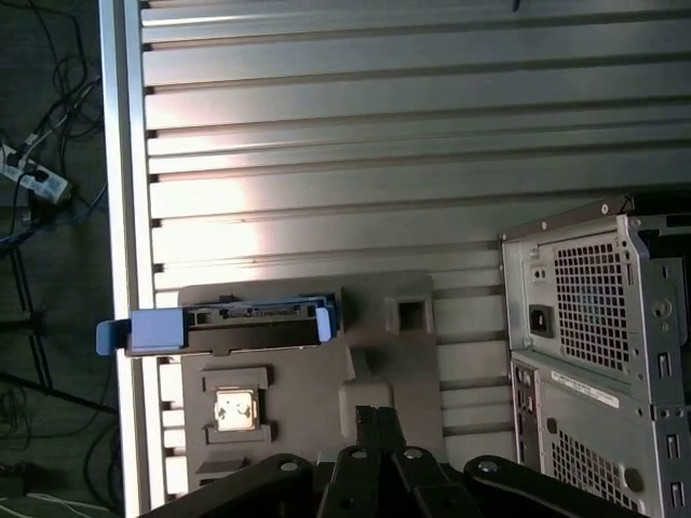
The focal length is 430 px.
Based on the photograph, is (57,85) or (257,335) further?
(57,85)

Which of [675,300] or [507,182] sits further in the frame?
[507,182]

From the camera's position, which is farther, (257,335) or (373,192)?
(373,192)

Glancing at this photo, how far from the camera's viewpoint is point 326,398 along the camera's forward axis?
0.363m

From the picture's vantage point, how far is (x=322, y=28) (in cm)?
38.4

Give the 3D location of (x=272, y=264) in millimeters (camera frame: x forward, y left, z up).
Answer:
(375, 64, 0)

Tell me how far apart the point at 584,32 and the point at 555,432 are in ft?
1.143

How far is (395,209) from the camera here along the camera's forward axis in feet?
1.239

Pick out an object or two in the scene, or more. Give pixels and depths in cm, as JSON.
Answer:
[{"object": "light-blue bracket", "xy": [140, 329], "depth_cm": 21.3}]

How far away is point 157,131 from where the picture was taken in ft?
1.249

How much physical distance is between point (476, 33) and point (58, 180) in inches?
48.59

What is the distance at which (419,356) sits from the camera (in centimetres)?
36.7

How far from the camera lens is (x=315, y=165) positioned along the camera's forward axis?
1.247 ft

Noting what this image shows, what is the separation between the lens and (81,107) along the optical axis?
122.5cm

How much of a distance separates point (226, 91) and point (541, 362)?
13.59 inches

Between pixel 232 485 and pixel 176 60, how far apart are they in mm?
389

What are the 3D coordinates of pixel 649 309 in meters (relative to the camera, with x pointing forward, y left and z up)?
(0.200, -0.144, -0.021)

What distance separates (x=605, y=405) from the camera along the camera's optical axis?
0.234 meters
